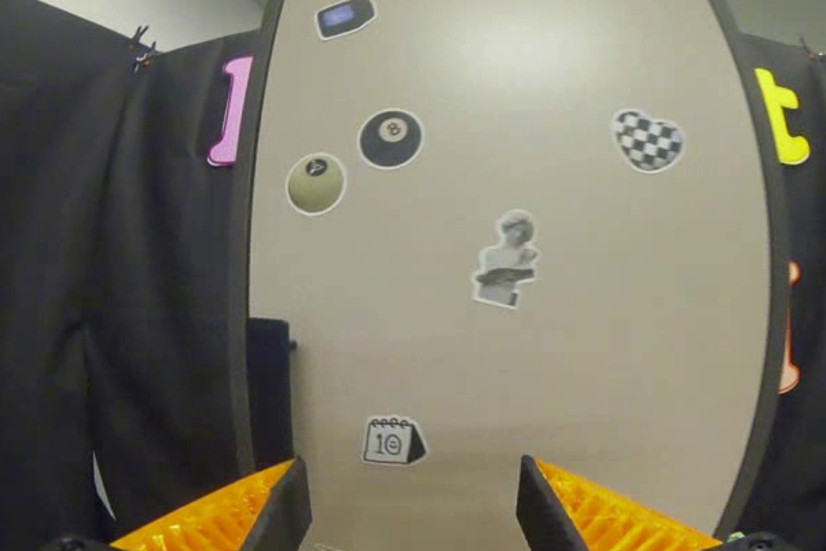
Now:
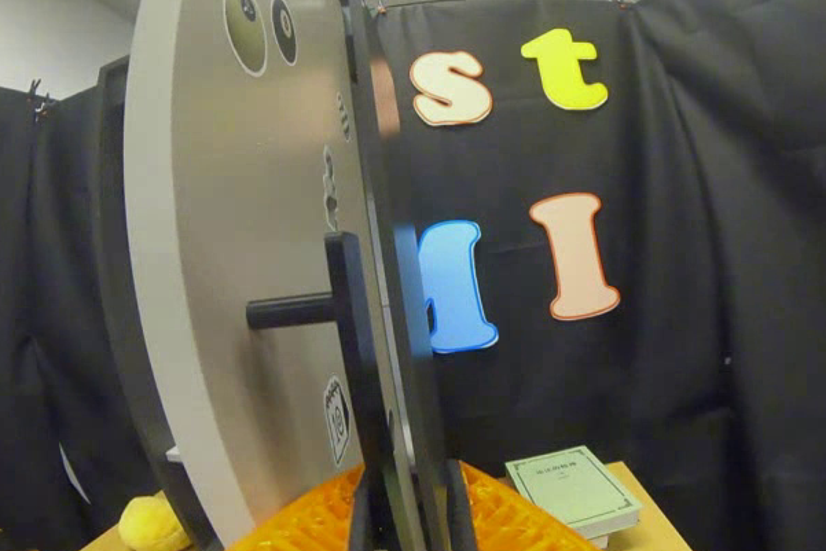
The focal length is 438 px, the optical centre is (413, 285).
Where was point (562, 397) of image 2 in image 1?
hidden
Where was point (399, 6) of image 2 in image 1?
hidden
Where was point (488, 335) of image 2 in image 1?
hidden
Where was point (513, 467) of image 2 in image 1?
hidden
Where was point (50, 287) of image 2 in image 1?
[120, 272]
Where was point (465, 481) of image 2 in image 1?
moved
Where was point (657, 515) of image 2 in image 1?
out of view
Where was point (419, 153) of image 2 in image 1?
hidden
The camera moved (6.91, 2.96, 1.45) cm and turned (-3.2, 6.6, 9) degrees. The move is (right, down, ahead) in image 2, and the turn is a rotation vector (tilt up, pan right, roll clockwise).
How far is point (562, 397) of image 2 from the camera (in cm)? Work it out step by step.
Same point in image 1: hidden, so can't triangulate
Estimated depth ~ 93.4 cm
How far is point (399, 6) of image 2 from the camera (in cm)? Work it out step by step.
Same point in image 1: hidden, so can't triangulate
Estimated depth ~ 96.7 cm
